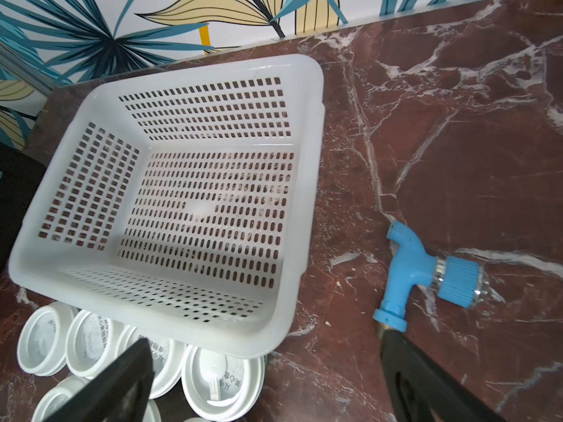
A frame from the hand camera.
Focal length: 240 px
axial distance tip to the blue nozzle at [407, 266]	0.116 m
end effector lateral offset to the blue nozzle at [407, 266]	Right: 0.132 m
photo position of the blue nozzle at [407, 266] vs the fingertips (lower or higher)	Higher
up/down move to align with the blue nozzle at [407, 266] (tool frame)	Down: 0.059 m
